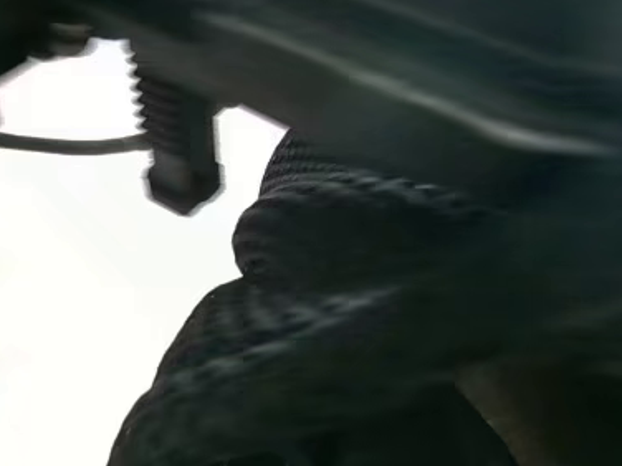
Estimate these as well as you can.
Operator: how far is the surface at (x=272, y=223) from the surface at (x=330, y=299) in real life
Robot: 0.009 m
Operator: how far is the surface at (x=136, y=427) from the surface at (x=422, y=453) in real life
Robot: 0.028 m
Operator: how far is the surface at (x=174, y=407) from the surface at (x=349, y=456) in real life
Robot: 0.018 m
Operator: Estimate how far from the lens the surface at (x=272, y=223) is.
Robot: 0.064 m
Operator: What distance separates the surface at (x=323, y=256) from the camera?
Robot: 0.063 m
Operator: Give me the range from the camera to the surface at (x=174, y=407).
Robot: 0.061 m
